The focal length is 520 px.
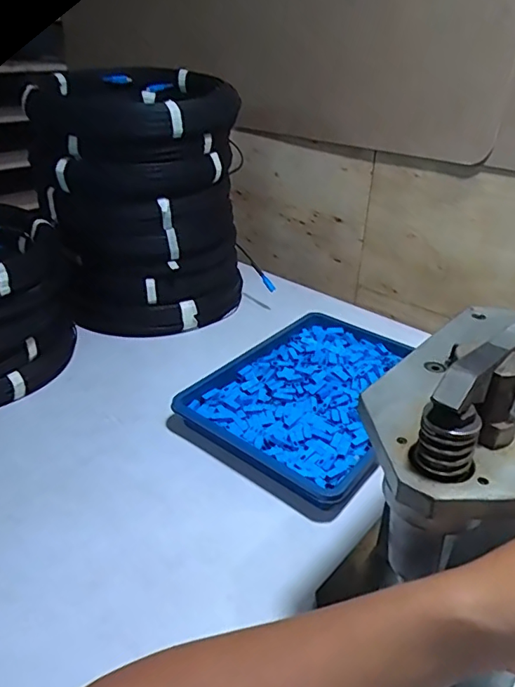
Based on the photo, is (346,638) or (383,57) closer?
(346,638)

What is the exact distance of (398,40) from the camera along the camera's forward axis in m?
0.820

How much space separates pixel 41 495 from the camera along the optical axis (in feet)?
1.775

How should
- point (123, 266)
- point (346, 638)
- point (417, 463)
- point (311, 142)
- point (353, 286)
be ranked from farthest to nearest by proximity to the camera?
point (353, 286) → point (311, 142) → point (123, 266) → point (417, 463) → point (346, 638)

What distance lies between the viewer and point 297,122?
1.053 meters

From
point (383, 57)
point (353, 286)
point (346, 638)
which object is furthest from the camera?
point (353, 286)

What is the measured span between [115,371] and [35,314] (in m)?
0.150

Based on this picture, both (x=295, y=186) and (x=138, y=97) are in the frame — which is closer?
(x=138, y=97)

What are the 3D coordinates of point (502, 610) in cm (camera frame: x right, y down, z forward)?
(11.1, 12.1, 23.8)

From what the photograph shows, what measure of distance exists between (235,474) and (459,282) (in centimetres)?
54.2

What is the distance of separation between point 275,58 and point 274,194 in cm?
26.0

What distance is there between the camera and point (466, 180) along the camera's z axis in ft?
2.734

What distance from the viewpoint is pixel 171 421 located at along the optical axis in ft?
2.137

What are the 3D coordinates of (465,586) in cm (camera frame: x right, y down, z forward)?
(10.0, 11.7, 25.3)

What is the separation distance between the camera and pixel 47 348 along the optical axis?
69.5 cm

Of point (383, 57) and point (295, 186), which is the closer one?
point (383, 57)

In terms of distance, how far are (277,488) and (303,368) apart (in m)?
0.208

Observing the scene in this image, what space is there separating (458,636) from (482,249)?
0.726 meters

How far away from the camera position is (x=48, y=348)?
0.696 meters

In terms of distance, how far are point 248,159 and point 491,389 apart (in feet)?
3.032

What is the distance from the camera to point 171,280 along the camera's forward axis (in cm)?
78.5

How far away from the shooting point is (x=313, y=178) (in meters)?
1.054

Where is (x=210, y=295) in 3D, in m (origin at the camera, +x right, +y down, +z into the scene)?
(-0.075, -0.076, 0.835)
